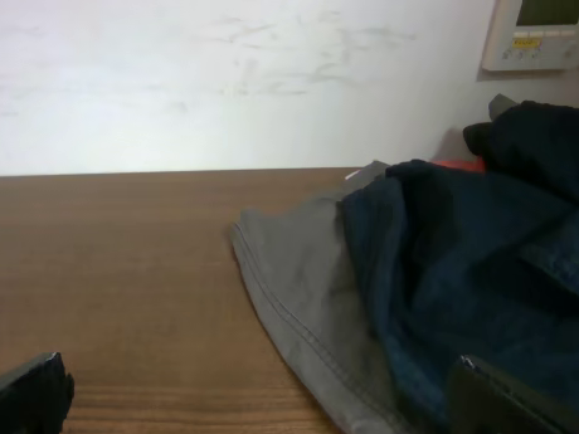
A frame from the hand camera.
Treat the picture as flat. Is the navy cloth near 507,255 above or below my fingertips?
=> above
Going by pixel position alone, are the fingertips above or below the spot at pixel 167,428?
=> above
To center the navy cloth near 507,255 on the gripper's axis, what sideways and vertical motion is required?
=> right 8 in, then down 4 in
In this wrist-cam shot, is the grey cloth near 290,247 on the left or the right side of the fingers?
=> right
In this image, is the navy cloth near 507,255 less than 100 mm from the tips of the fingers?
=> no
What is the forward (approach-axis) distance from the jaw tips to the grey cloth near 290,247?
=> 12 in
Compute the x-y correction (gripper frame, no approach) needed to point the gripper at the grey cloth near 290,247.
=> right 1 in, then down 5 in
